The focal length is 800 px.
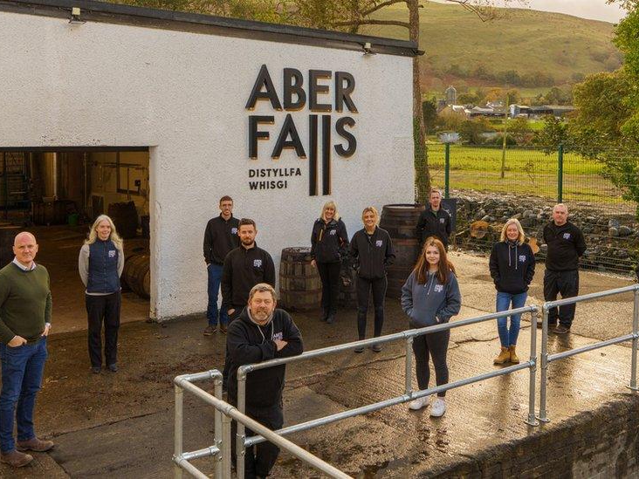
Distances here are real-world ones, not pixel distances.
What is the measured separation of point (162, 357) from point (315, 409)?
7.86ft

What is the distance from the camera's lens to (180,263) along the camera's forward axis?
35.2 ft

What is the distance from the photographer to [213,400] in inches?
170

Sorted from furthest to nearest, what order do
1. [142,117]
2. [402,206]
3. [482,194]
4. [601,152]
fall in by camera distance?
[482,194] → [601,152] → [402,206] → [142,117]

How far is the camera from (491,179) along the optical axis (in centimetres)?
2975

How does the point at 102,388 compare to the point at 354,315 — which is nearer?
the point at 102,388

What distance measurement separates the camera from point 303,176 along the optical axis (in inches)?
468

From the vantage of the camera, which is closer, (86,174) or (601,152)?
(601,152)

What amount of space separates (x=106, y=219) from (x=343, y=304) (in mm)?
4402

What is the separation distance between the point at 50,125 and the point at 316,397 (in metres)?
4.58

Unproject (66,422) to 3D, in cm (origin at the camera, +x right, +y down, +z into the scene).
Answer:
(-219, 159, 692)

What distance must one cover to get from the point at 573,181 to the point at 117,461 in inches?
512

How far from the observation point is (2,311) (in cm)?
603

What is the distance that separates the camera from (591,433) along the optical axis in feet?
23.8

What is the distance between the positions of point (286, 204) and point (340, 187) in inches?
42.5

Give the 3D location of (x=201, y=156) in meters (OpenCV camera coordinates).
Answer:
(-1.58, -1.11, 10.72)

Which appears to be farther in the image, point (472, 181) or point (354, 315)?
point (472, 181)

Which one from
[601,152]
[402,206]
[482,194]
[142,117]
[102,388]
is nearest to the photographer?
[102,388]

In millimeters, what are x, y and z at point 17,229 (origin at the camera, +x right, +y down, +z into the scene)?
(-5093, -176, 13465)

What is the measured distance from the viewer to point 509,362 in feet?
29.1

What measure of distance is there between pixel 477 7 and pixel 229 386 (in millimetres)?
25284

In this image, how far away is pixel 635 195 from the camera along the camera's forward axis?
48.9ft

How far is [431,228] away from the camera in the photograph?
1132cm
